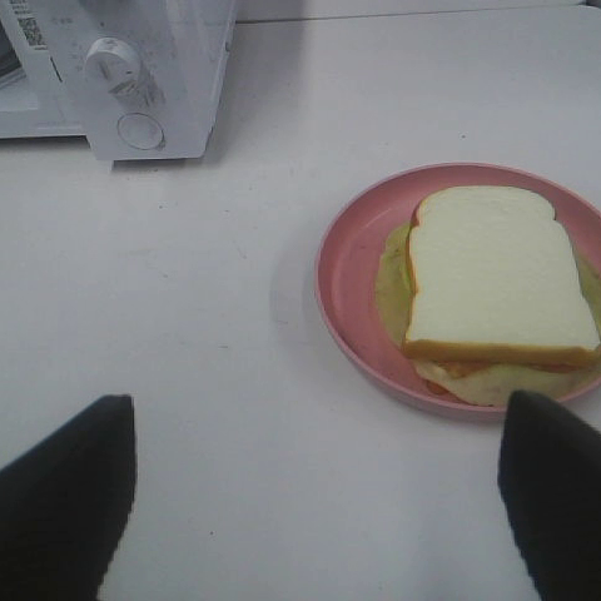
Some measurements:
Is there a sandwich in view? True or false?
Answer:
true
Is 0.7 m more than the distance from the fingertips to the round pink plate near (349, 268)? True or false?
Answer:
true
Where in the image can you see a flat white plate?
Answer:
no flat white plate visible
